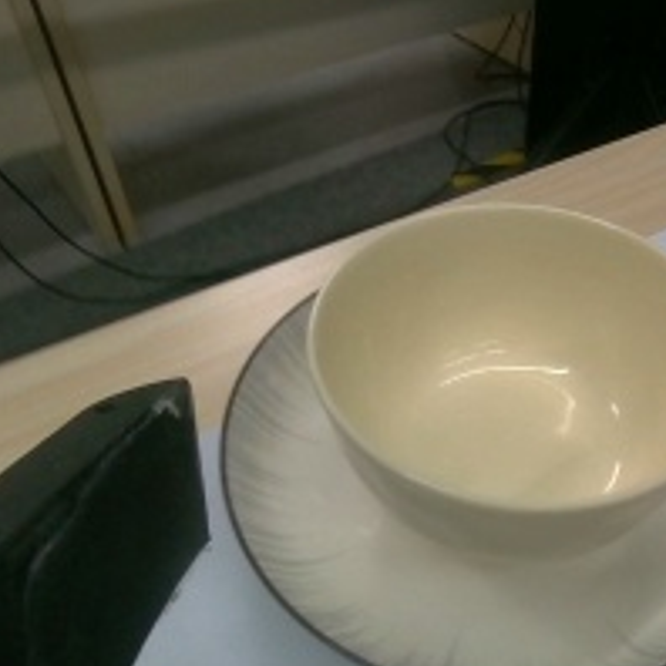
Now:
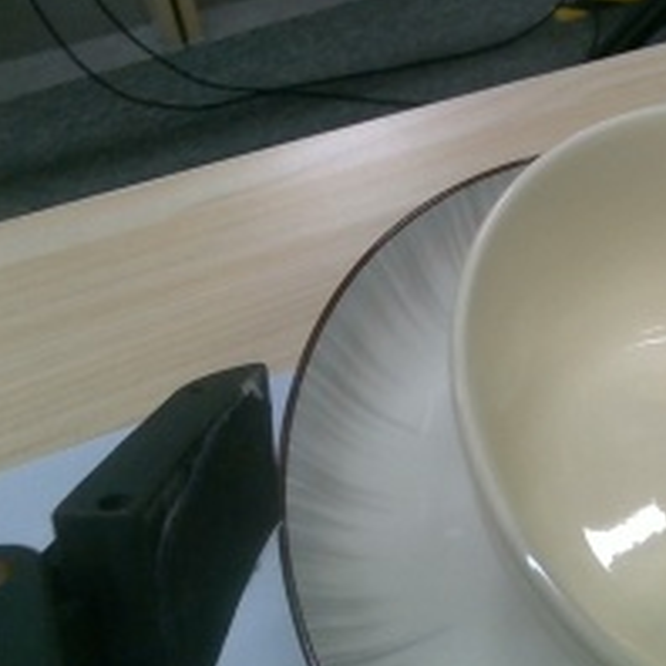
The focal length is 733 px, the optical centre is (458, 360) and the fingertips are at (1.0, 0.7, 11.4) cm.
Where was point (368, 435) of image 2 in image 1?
[283, 445]
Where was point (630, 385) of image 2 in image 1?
[459, 391]
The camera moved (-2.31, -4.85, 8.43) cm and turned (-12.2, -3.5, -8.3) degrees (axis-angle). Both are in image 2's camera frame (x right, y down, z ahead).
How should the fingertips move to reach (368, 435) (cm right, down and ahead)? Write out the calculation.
Same point in image 1: (283, 445)
Lens distortion: small
With the camera's turn undone = (283, 445) rotated by (12.2, 3.5, 8.3) degrees = (330, 266)
Disparity in y = 266 - 435 = -169 px
Pixels from centre = 266 - 360 = -94 px
Depth = (focal length × move down - pixels from centre × move ahead) / disparity = (733 × (-4.85) - (-94) × 8.43) / (-169) = (-3555.05 - (-792.42)) / (-169) = -2762.63 / (-169) = 16.3 cm
Right of the camera = (x - centre x) × depth / focal length = (368 - 458) × 16.3 / 733 = -2.0 cm
Down from the camera = (y - centre y) × depth / focal length = (435 - 360) × 16.3 / 733 = 1.7 cm
Offset = (right, down, depth) - fingertips = (-2.0, 1.7, 16.3) - (1.0, 0.7, 11.4) = (-3.0, 1.0, 4.9) cm
Is that point where the fingertips would close? no
